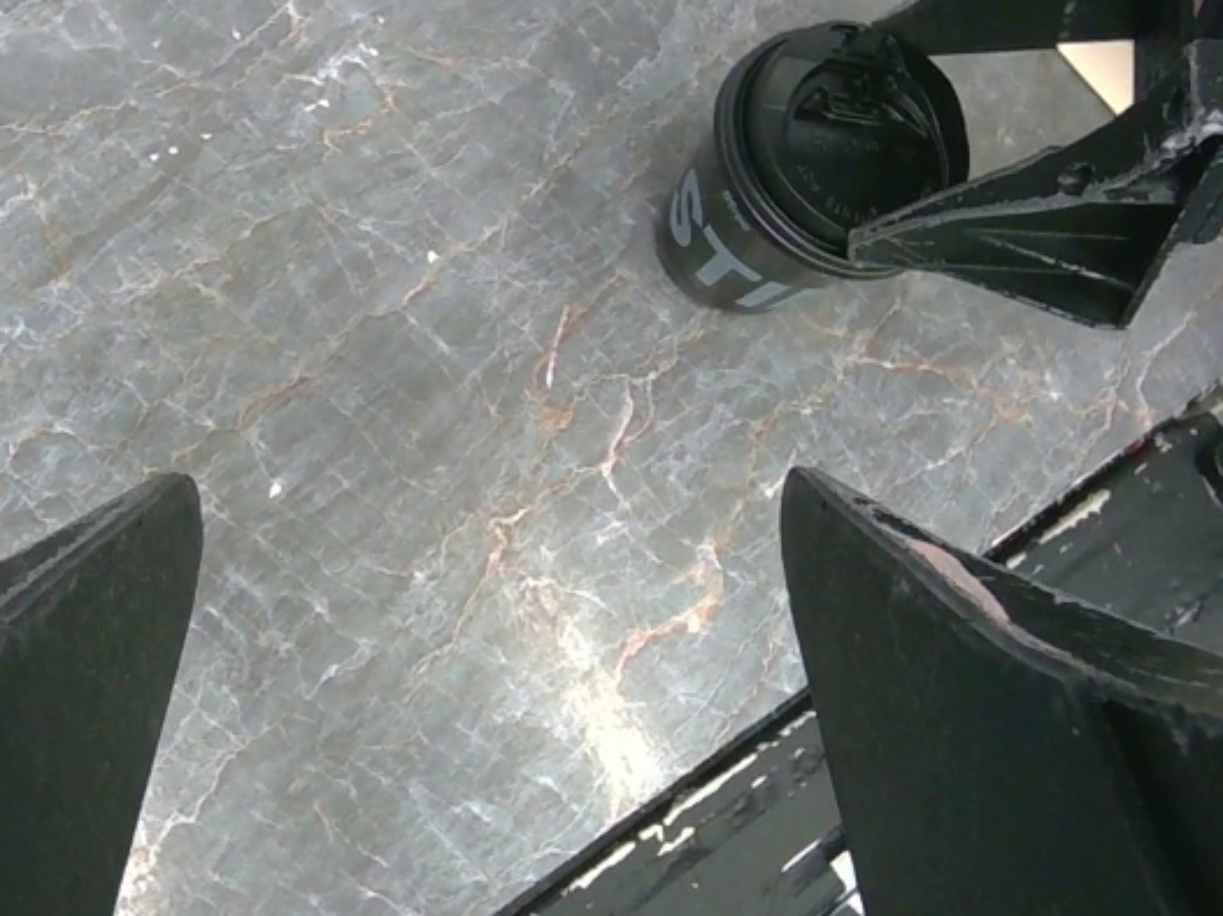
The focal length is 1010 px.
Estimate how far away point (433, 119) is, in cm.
40.4
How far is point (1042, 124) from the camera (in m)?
0.486
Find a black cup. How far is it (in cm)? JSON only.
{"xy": [835, 145], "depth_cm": 32.3}
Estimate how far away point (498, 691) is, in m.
0.353
